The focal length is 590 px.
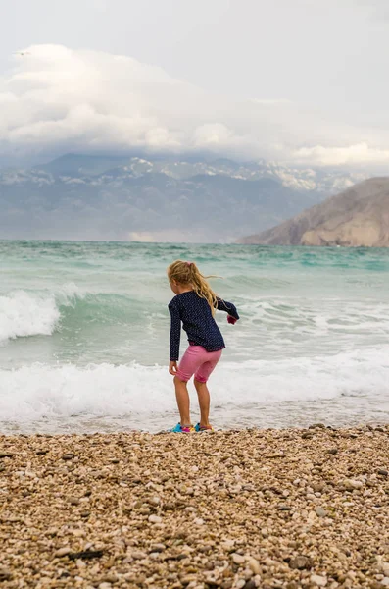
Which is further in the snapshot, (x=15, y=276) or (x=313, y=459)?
(x=15, y=276)

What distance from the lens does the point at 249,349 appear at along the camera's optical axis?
37.1 feet

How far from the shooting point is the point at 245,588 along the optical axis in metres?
2.97

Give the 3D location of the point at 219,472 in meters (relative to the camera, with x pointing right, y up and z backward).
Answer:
(0.19, -1.36, -4.54)

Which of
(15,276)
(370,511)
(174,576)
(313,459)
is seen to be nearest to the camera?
(174,576)

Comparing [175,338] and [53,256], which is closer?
[175,338]

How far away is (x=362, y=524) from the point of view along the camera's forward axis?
3756 mm

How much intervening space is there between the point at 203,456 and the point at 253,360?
5.42 metres

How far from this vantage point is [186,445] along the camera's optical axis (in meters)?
5.30

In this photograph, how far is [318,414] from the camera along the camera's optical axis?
7.36m

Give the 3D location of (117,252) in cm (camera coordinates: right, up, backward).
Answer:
(-610, 328, -4684)

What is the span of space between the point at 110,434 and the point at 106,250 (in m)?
45.3

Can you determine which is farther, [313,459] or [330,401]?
[330,401]

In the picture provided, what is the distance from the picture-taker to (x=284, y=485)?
171 inches

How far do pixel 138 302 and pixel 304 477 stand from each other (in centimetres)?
1313

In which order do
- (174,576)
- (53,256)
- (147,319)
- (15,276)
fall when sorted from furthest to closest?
1. (53,256)
2. (15,276)
3. (147,319)
4. (174,576)

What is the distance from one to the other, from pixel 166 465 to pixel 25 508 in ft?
3.89

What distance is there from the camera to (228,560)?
10.5 ft

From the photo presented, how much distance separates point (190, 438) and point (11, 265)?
2604cm

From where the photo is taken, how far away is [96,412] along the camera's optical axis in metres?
7.33

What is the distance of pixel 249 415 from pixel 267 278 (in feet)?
65.2

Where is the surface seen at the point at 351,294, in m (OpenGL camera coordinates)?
(5.87, -0.02, -22.27)

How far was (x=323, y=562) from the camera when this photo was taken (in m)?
3.25
